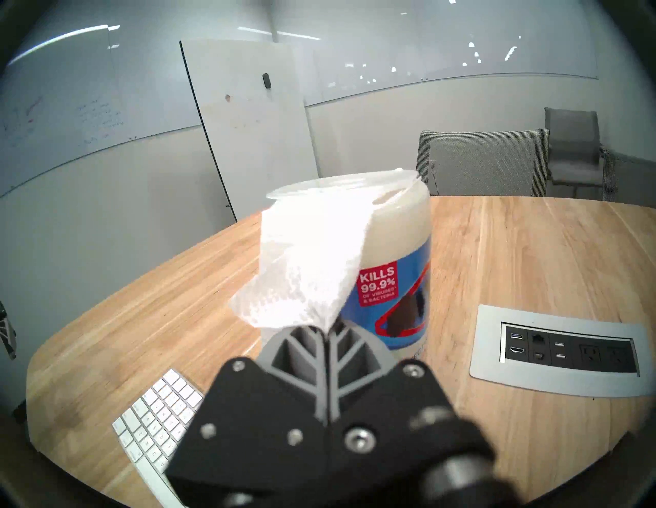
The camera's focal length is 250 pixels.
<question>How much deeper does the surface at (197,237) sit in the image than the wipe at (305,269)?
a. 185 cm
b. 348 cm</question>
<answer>a. 185 cm</answer>
